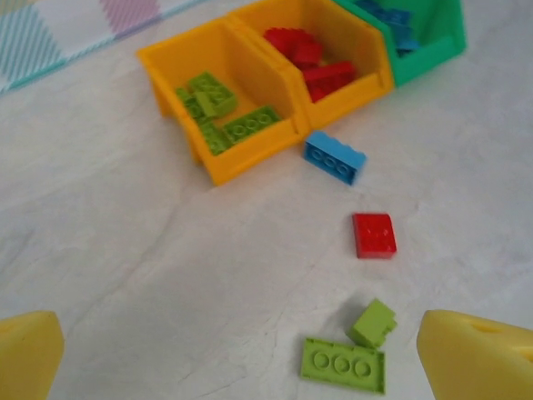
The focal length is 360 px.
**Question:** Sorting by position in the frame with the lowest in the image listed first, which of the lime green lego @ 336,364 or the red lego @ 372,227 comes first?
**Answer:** the lime green lego

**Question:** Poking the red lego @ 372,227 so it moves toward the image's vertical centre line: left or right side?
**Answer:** right

